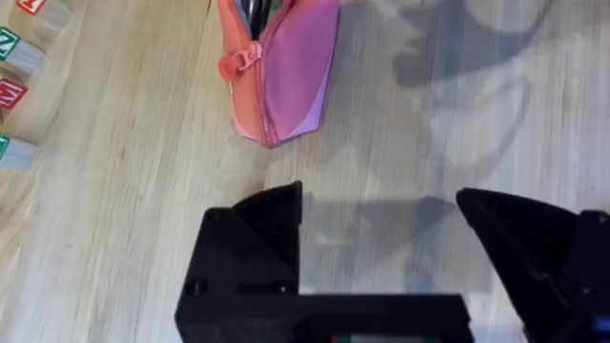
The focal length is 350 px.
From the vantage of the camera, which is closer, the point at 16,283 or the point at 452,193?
the point at 452,193

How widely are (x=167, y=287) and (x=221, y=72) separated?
0.644 ft

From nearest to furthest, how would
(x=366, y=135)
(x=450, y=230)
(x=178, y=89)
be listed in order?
(x=450, y=230)
(x=366, y=135)
(x=178, y=89)

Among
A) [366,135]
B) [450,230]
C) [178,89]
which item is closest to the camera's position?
[450,230]

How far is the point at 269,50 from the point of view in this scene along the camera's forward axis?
24.5 cm

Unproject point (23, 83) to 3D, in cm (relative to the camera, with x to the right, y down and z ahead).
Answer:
(-29.2, -9.7, 36.4)

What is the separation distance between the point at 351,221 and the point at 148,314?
201 mm

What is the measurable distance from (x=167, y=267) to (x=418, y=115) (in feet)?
0.877

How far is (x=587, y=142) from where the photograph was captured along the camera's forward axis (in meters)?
0.294

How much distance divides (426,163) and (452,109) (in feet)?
0.181

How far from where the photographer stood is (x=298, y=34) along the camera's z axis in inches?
10.14

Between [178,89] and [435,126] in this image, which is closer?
[435,126]

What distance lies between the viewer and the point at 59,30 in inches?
14.75

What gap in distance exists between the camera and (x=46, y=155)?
352 millimetres

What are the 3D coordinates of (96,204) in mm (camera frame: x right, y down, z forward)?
(-199, 28, 337)

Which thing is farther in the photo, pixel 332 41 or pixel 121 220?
pixel 121 220

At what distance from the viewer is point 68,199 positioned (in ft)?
1.119

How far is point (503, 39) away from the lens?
1.040 feet

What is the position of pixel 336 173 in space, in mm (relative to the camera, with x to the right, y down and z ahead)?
(31, -2, 314)

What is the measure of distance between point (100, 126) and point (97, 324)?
189mm

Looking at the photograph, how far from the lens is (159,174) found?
1.095 feet

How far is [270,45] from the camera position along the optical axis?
0.245 metres

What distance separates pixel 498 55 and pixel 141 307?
39.6 centimetres
